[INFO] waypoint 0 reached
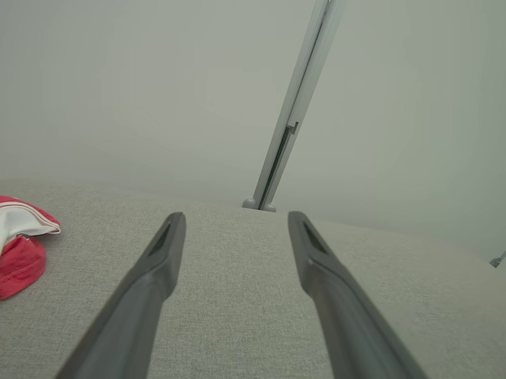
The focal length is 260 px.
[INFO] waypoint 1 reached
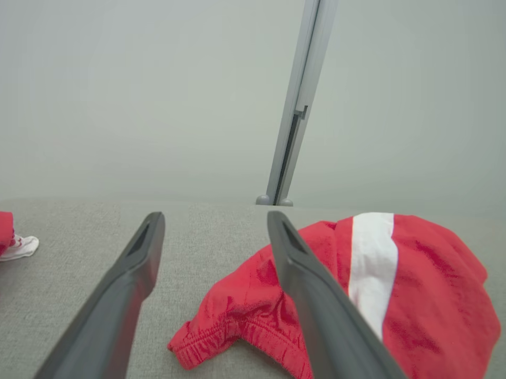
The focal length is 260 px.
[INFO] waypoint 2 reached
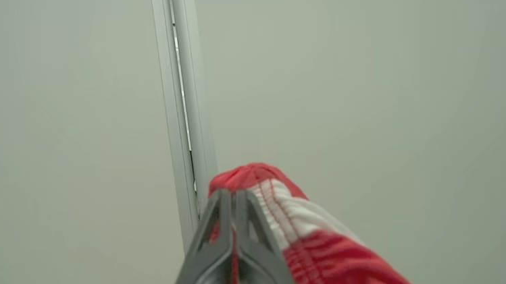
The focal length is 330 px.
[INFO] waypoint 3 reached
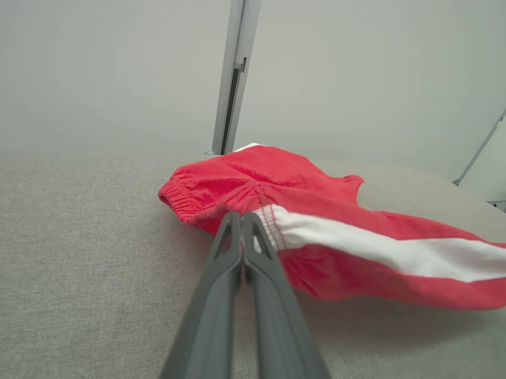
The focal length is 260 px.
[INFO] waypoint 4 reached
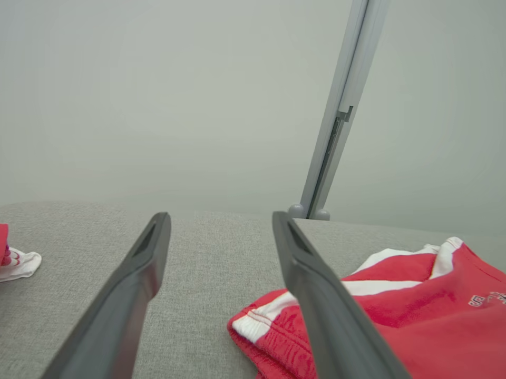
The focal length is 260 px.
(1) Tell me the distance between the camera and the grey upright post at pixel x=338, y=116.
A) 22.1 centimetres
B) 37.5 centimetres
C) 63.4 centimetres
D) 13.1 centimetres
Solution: C
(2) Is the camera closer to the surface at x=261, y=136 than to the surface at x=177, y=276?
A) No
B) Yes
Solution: A
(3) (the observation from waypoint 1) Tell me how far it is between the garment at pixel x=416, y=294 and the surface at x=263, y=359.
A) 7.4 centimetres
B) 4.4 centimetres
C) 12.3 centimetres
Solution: C
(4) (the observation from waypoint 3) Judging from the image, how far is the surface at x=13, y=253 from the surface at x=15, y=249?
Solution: 0.3 centimetres.
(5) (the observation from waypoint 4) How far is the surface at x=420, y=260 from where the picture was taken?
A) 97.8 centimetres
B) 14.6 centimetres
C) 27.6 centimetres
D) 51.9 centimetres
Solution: C
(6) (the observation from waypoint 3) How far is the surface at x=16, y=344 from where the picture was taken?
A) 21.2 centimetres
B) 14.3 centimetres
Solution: B
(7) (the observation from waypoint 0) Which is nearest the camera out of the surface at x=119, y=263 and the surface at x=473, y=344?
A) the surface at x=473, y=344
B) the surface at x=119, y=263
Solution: B
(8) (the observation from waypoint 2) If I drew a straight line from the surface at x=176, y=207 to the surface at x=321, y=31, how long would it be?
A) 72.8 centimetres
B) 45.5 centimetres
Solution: B
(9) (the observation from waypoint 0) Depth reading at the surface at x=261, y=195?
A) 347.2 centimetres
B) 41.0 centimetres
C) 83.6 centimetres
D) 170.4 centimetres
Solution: C
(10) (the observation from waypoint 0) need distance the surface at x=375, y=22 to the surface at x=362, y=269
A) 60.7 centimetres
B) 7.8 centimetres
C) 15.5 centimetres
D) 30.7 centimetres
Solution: A
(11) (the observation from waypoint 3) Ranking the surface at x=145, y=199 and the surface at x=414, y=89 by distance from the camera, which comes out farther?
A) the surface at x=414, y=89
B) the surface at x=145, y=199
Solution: A
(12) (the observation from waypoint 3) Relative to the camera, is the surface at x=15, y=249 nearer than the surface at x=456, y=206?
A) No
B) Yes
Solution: B
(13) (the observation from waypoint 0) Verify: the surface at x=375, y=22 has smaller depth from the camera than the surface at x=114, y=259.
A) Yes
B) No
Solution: B
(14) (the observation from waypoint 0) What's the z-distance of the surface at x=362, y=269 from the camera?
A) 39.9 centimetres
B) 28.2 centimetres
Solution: A
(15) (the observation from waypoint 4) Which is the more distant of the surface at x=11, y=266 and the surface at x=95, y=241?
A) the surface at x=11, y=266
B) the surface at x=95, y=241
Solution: B
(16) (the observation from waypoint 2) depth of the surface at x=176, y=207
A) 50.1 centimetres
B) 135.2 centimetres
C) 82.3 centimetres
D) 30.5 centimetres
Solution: A
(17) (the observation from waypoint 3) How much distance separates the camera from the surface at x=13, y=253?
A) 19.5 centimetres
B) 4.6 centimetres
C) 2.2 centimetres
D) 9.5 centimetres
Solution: A
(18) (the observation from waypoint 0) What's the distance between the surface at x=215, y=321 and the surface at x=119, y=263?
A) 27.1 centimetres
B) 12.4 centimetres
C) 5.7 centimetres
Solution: B
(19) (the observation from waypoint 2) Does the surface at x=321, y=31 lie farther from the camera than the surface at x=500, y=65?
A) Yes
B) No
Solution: B
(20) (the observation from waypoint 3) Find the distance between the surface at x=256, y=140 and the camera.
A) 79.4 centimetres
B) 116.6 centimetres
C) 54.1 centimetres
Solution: A
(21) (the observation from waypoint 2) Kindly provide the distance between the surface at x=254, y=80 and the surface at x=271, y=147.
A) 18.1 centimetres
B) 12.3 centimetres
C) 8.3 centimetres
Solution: B
